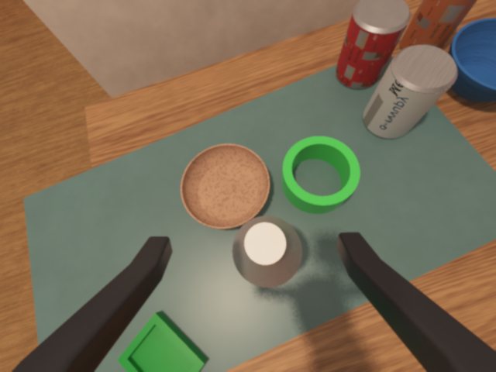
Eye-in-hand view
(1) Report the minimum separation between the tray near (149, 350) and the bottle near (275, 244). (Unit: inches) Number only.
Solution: 4.4
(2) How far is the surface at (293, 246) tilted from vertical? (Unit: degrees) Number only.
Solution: 29
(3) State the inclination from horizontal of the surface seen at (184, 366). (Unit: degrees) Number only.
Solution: 0
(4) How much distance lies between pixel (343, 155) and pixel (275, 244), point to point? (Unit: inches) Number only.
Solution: 8.2
